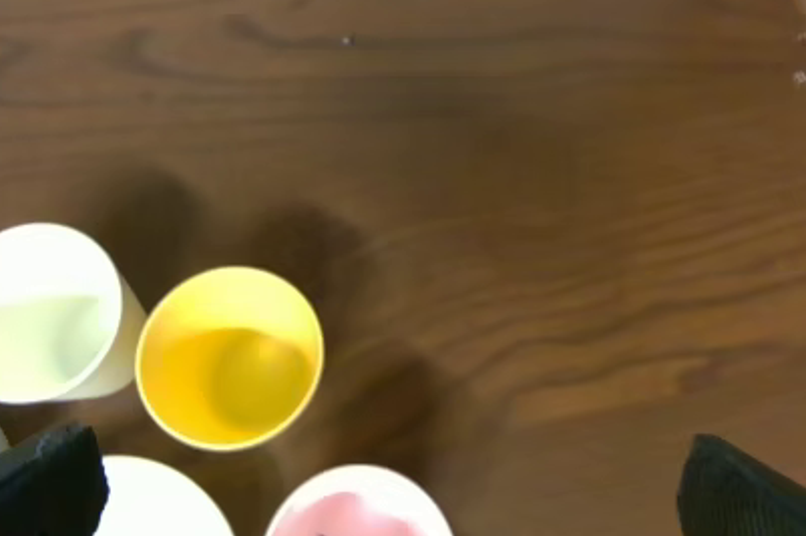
If the yellow cup at [230, 344] had to be moved to sit on the centre marker, should it go right or left?
Answer:
right
If a tool sits on the left side of the yellow cup at [230, 344] in the camera's view and pushes it sideways, will the yellow cup at [230, 344] move away from the gripper?
Answer:
no
